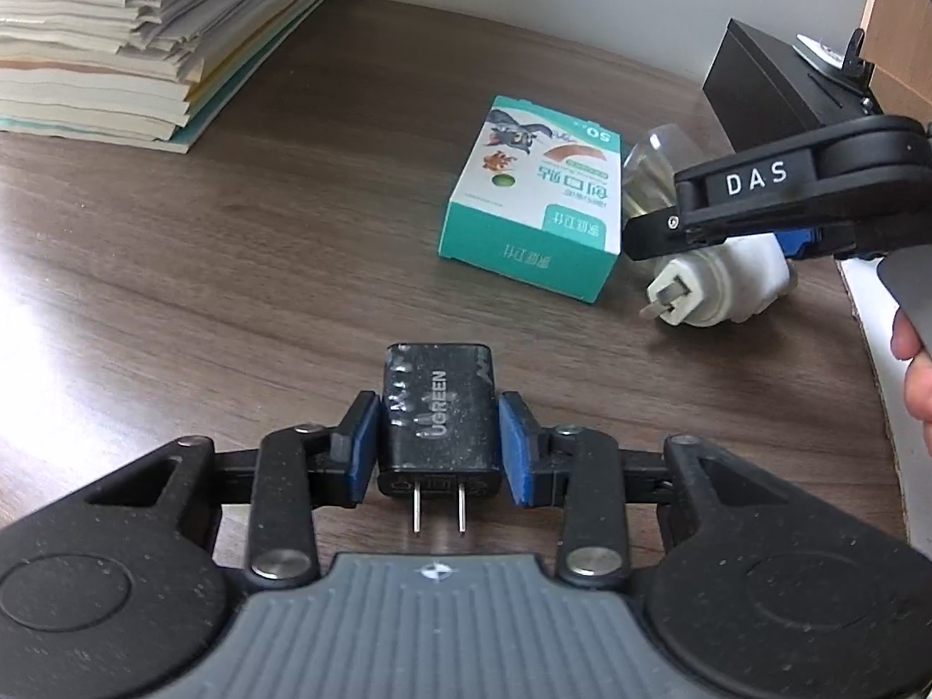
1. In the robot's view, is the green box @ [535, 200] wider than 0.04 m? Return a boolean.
True
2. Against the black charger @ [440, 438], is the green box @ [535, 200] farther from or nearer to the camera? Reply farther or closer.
Farther.
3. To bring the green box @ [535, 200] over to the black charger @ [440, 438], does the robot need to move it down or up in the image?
Down.
